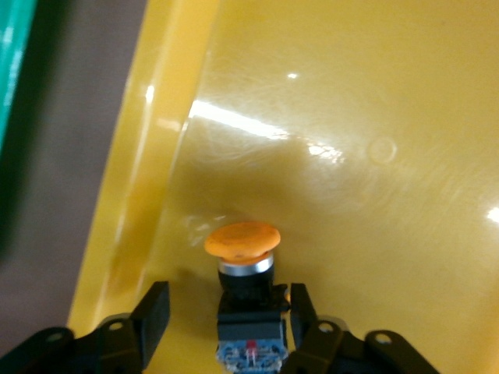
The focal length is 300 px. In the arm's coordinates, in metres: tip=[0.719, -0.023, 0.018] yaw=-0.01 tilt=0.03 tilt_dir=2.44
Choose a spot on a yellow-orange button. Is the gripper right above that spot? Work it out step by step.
Yellow-orange button: pixel (243, 269)
Spot straight below the gripper: (231, 297)
Offset right in the image ≈ 0.007 m
Offset up in the image ≈ 0.021 m
Image right, in the arm's axes = (cos(yaw), sin(yaw)) = (cos(-0.01), sin(-0.01)) = (1.000, -0.010)
Image up, in the arm's axes = (-sin(yaw), cos(yaw)) = (0.010, 1.000)
Move = offset right × image right + offset up × image up = 0.007 × (1.000, -0.010) + 0.021 × (0.010, 1.000) = (0.007, 0.021) m
Goal = tip + move = (0.719, -0.023) + (0.007, 0.021) = (0.726, -0.002) m
Distance to move = √(0.007² + 0.021²) = 0.022 m
Lined up (within 0.02 m)? 0.022 ≥ 0.02, so no
